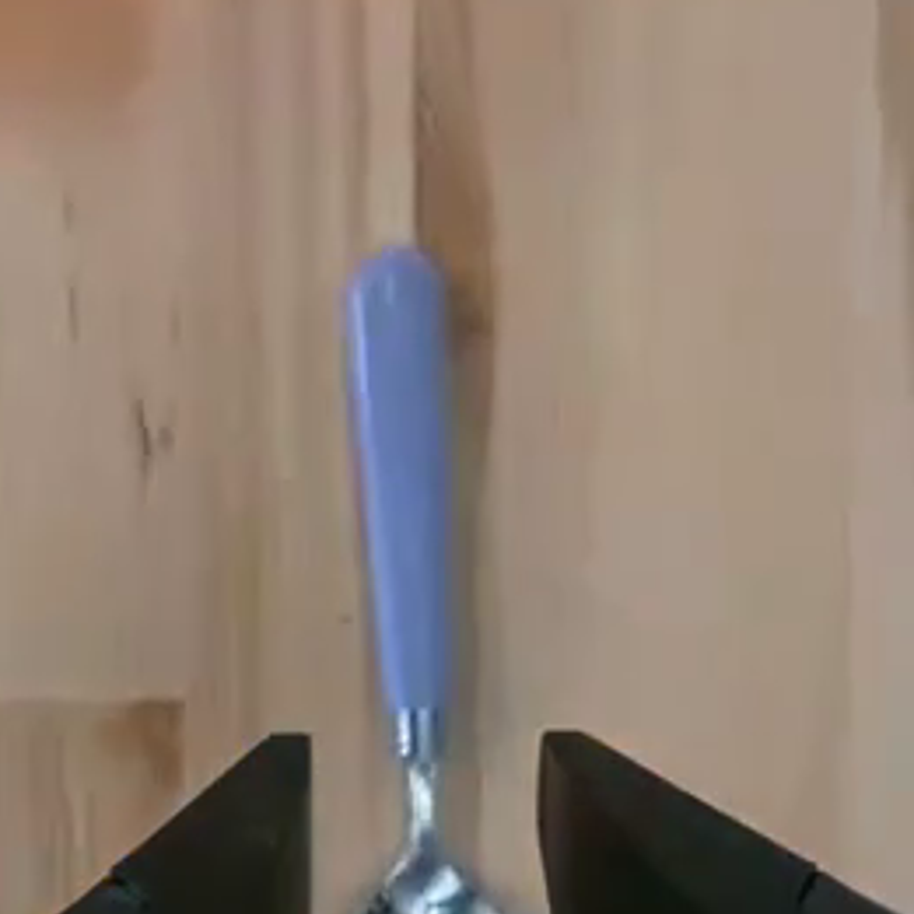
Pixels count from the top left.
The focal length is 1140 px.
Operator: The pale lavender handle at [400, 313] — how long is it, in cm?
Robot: around 8.7 centimetres
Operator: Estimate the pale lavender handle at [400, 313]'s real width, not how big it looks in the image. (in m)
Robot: I'd say 0.017 metres.
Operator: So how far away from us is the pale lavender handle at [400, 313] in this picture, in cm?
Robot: About 21.5 centimetres from the camera.
